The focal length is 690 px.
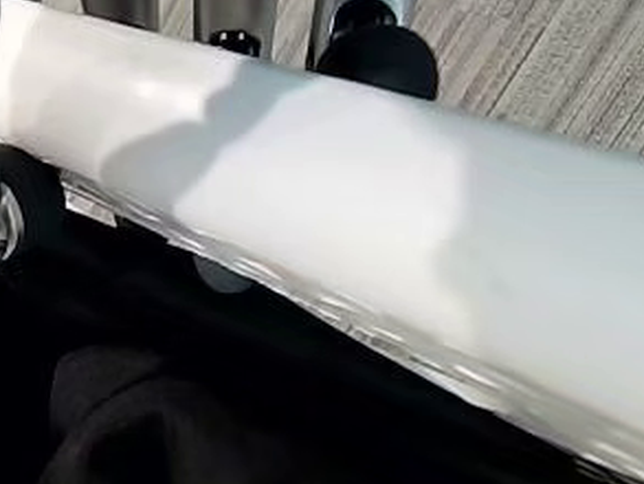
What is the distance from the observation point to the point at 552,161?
3.14 inches

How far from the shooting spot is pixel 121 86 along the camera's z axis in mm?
99

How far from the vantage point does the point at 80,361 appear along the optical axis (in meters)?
0.110

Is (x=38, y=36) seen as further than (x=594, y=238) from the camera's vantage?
Yes

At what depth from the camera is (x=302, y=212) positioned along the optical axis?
0.281ft

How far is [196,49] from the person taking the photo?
98 millimetres

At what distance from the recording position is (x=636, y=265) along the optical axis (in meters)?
0.073

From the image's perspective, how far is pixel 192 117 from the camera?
3.68 inches

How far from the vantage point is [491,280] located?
0.254ft

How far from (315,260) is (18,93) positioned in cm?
6.0

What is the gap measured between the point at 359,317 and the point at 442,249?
14 mm

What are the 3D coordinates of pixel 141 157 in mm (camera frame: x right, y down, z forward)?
(-26, -12, 97)

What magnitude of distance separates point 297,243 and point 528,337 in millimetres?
27

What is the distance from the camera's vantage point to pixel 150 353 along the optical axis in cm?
11.1

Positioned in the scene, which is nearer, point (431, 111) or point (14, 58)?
point (431, 111)

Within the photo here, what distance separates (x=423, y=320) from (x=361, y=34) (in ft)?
0.174

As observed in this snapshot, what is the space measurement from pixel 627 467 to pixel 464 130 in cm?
4.0

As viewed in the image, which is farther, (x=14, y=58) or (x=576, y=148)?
(x=14, y=58)

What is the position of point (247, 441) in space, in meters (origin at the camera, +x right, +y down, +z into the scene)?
(-0.011, 0.029, 0.101)

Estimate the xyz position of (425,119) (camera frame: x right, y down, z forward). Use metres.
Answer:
(0.011, -0.014, 0.083)

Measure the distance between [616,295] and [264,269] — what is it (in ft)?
0.131
